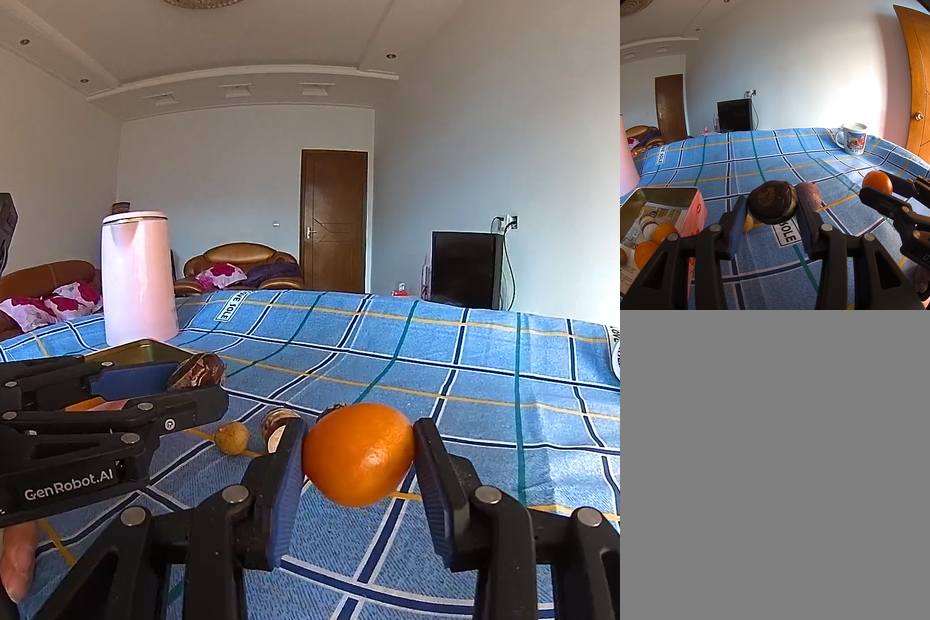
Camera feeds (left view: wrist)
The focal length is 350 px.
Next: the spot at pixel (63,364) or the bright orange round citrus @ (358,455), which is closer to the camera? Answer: the bright orange round citrus @ (358,455)
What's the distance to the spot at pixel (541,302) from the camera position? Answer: 134.4 cm
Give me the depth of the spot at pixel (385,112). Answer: 367.4 cm
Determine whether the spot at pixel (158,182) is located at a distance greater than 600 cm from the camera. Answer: no
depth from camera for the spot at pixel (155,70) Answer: 290.4 cm
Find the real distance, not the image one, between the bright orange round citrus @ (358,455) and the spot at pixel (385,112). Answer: 441.6 cm
